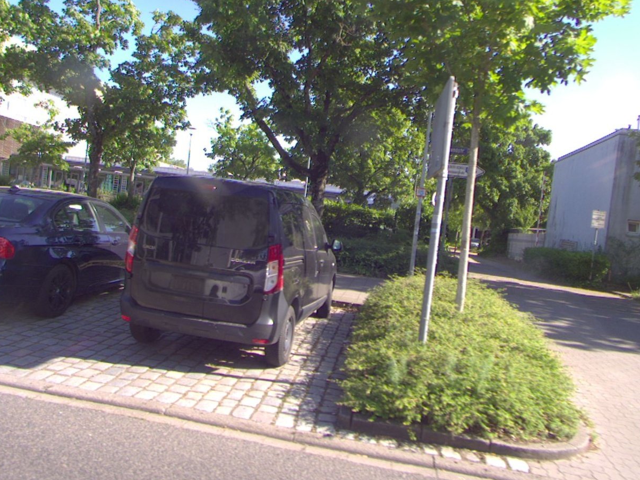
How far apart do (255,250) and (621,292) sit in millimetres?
20413

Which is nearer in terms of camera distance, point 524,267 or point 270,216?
point 270,216

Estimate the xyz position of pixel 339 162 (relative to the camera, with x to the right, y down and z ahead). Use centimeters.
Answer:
(110, -443, 3103)

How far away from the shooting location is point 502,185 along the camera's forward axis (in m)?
41.4

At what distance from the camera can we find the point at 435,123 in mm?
5092

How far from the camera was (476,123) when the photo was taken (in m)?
5.72

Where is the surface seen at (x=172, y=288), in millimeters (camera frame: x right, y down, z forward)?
(-1379, 429, 4868)

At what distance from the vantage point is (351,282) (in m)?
11.9

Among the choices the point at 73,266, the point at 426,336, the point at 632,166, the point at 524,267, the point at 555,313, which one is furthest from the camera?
the point at 524,267

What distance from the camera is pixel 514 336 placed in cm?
541

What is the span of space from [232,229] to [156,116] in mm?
14053

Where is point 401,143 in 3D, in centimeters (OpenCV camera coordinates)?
(276, -319, 1792)

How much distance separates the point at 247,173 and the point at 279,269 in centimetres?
2852

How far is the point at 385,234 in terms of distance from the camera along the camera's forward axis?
15.5m

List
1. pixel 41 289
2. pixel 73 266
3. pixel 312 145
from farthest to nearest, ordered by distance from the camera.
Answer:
1. pixel 312 145
2. pixel 73 266
3. pixel 41 289

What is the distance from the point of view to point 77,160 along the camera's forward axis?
72.0m

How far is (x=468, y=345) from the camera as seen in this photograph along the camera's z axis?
16.4 feet

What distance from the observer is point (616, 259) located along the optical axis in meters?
22.5

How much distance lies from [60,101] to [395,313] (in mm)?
16573

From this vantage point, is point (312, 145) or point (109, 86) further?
point (109, 86)

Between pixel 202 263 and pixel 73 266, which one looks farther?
pixel 73 266

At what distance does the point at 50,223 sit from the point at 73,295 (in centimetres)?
92

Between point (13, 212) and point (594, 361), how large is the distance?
26.5 feet
